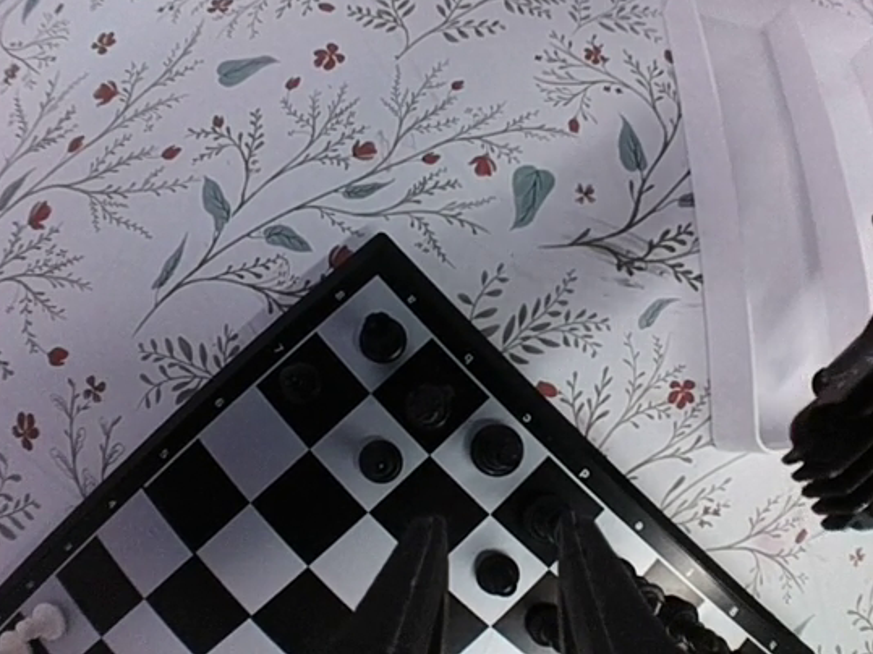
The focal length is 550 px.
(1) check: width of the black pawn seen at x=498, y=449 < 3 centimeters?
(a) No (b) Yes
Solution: (b)
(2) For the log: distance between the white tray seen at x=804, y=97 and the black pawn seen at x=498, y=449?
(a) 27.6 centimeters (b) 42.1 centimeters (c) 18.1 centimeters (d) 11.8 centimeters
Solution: (a)
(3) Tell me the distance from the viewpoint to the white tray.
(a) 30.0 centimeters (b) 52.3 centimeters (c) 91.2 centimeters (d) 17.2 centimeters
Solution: (a)
